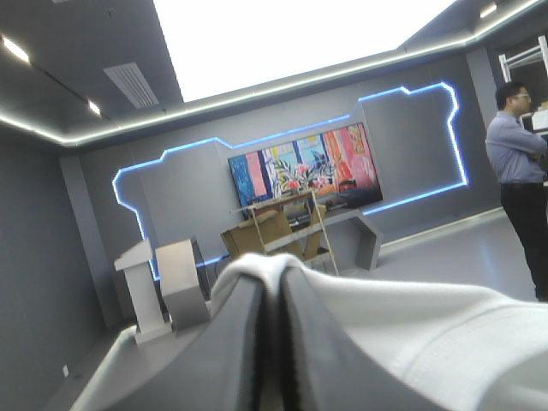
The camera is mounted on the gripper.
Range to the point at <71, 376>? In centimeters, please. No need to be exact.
447

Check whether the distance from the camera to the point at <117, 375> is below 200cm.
Nope

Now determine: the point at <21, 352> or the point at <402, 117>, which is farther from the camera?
point at <402, 117>

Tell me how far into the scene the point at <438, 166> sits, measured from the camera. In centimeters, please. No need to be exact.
645

